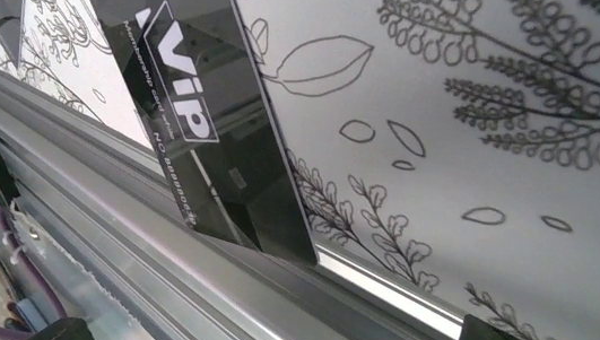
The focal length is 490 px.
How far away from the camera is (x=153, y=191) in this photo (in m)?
0.169

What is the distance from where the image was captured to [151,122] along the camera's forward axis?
12.2 cm

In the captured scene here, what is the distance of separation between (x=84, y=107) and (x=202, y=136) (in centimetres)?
7.0

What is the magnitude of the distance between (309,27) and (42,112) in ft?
0.583

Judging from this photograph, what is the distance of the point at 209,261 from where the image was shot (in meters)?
0.143

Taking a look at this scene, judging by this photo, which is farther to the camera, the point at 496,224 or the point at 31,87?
the point at 31,87

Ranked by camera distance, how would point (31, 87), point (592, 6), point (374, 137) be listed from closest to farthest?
point (592, 6) → point (374, 137) → point (31, 87)

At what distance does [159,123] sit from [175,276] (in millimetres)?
60

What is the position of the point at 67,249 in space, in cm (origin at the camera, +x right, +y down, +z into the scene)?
(-13.0, 4.4, 26.2)

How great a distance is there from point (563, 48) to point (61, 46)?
0.140 m

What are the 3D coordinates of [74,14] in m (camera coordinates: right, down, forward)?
(-0.061, -0.042, 0.127)

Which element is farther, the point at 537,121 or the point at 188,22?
the point at 188,22

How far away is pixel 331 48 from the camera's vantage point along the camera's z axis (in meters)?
0.069

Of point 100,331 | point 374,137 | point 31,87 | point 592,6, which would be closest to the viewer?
point 592,6

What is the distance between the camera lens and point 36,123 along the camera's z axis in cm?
22.1

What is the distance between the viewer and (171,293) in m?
0.168

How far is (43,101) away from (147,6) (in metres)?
0.122

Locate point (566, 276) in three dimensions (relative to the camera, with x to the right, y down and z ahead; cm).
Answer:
(3.2, 1.3, 6.0)

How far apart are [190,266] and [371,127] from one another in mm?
94

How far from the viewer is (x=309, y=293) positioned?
0.126 m

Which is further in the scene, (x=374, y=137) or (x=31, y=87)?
(x=31, y=87)

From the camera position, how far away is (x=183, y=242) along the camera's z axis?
15.2 cm

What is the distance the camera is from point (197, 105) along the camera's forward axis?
0.103 meters
